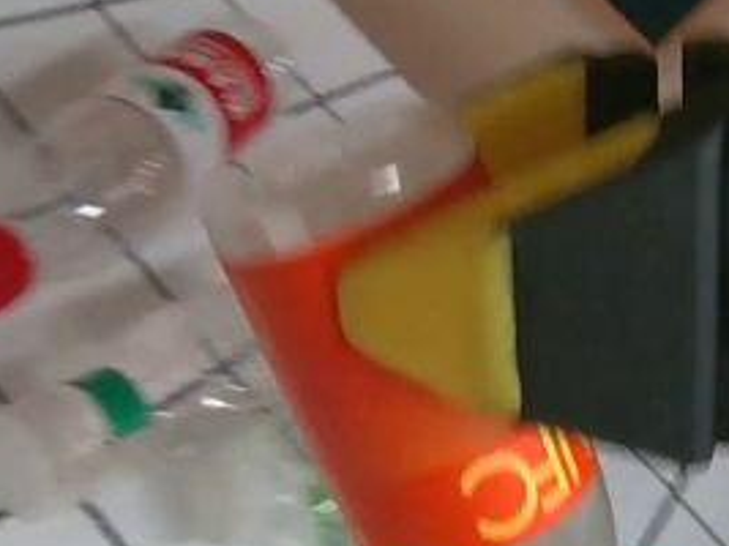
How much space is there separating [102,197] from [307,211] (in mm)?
245

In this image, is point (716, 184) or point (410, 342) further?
point (410, 342)

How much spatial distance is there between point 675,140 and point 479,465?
75mm

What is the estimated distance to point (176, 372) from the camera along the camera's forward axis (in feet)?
1.46

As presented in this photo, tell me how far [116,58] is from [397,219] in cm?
38.6

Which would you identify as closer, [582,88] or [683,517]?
[582,88]

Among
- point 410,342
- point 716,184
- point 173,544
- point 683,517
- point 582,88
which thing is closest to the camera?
point 716,184

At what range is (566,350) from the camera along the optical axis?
18.4cm

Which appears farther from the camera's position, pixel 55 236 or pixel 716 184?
pixel 55 236

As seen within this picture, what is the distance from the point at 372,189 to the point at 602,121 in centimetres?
6.8

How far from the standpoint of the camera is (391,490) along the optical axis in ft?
0.71

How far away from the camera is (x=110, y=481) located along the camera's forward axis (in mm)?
362

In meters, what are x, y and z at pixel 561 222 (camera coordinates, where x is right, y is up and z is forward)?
(0.032, 0.008, 0.177)

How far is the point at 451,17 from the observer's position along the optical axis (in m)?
0.74

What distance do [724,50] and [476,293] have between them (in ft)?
0.26

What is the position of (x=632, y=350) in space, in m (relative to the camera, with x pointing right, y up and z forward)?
(0.044, -0.013, 0.182)

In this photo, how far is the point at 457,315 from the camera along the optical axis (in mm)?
187

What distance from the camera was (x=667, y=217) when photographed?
0.17 m

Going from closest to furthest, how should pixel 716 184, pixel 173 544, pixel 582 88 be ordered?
pixel 716 184
pixel 582 88
pixel 173 544

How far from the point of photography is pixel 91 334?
0.43m

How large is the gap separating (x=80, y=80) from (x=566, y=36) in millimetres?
338

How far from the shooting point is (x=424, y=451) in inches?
8.34

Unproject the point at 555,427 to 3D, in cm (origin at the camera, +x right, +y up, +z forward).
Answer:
(3.3, -2.7, 18.9)
